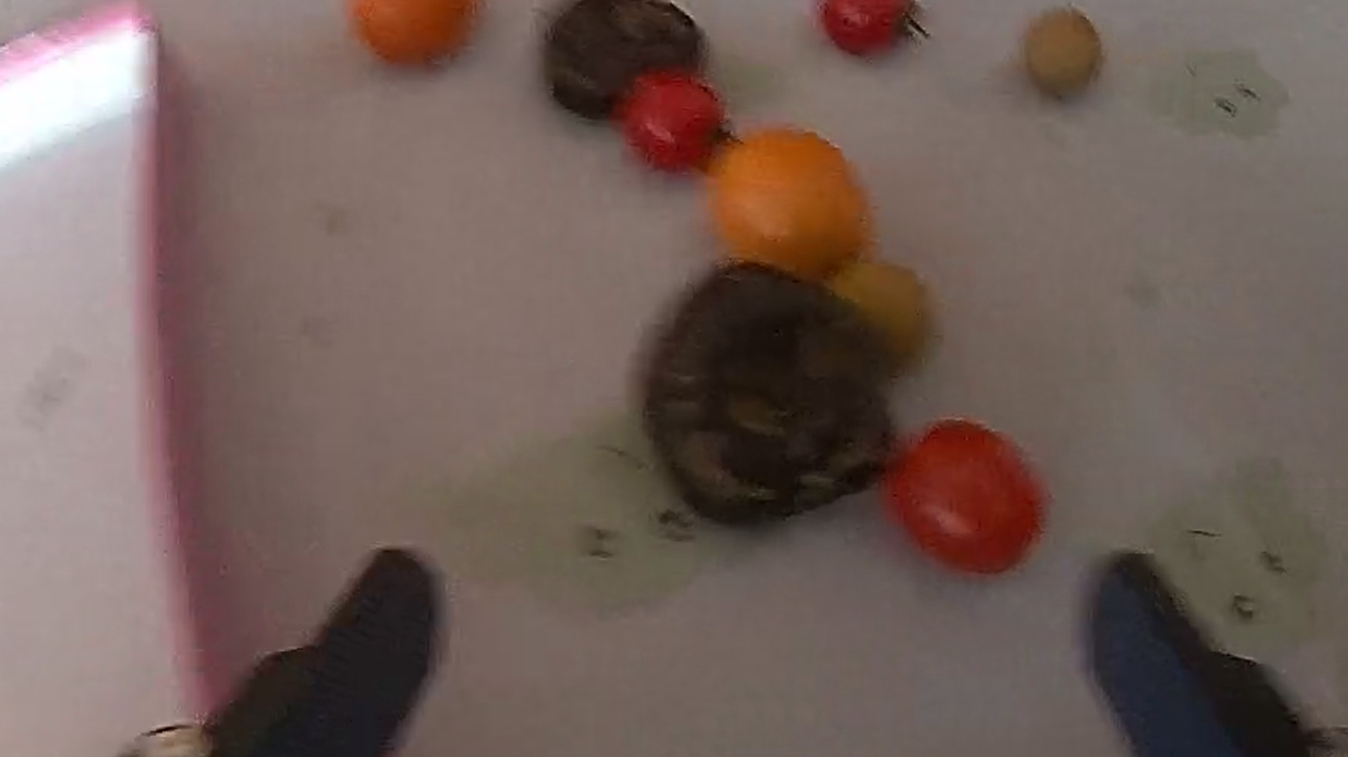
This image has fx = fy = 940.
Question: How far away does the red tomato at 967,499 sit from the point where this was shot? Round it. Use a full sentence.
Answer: The distance from the camera to the red tomato at 967,499 is 17 cm.

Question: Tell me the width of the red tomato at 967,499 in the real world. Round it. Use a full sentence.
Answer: To grasp the red tomato at 967,499, the gripper must open about 3 cm.

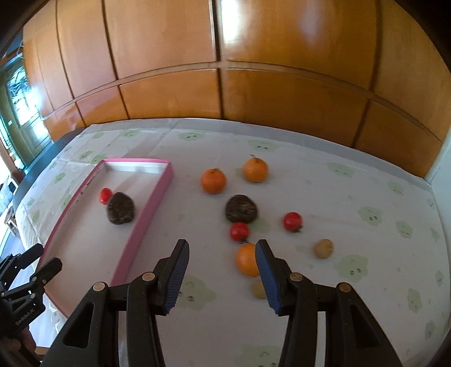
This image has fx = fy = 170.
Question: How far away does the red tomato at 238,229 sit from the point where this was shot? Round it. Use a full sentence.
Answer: The distance from the camera to the red tomato at 238,229 is 21 cm.

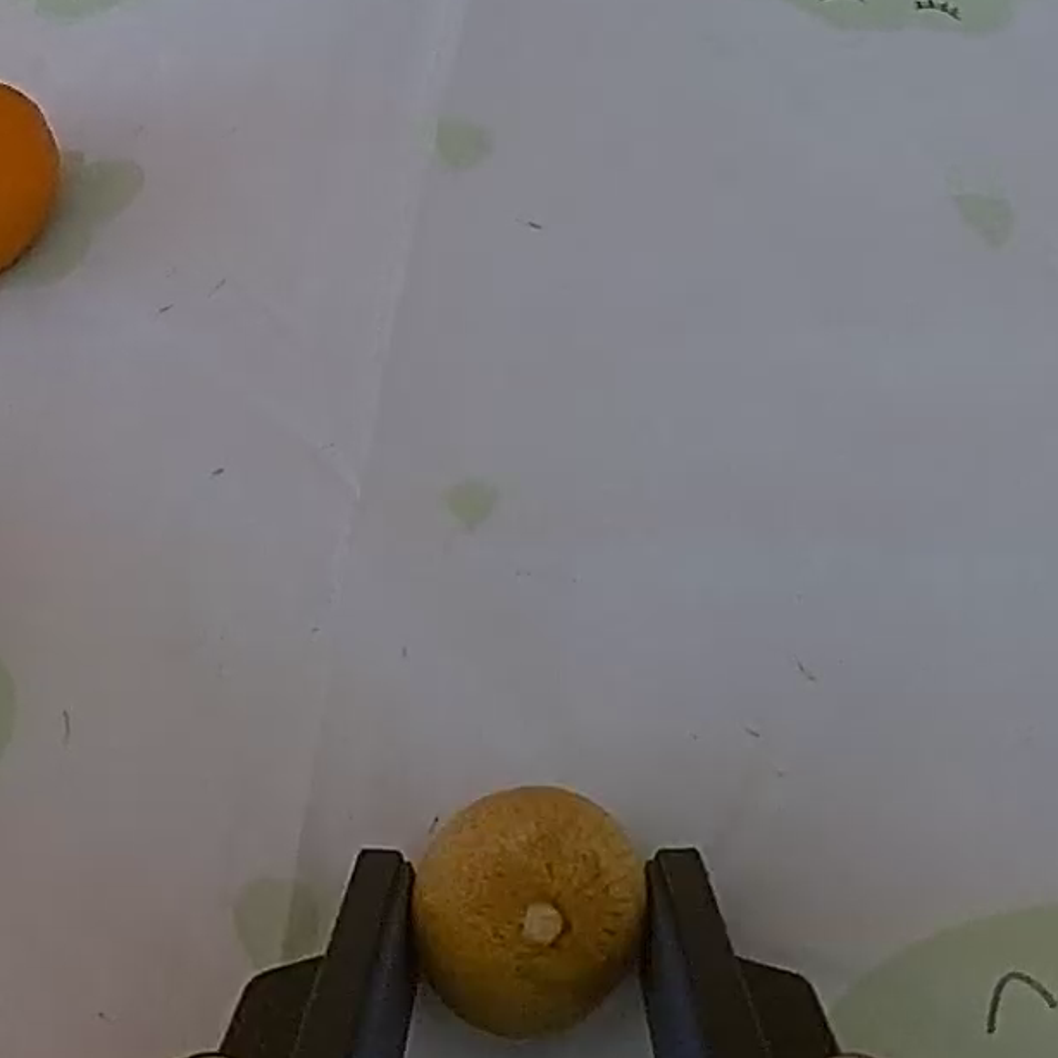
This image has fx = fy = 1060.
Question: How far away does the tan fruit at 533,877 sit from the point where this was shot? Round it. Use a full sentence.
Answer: The distance from the camera to the tan fruit at 533,877 is 11 cm.

